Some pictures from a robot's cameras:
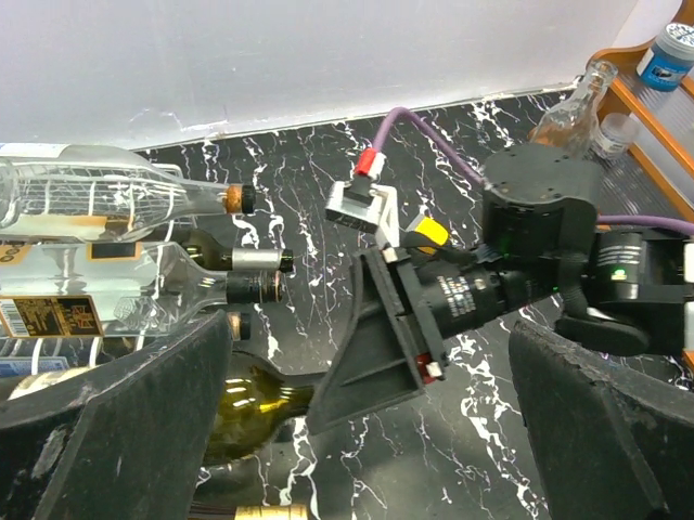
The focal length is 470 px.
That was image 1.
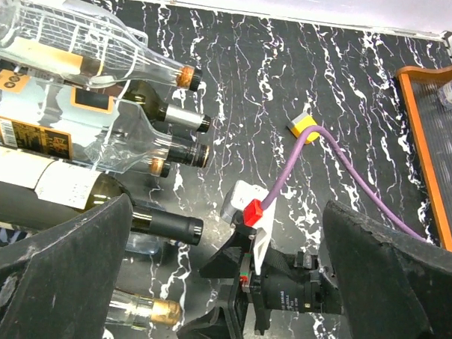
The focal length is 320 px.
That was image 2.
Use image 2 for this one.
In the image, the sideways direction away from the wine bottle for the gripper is right.
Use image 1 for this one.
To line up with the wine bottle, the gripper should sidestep left.
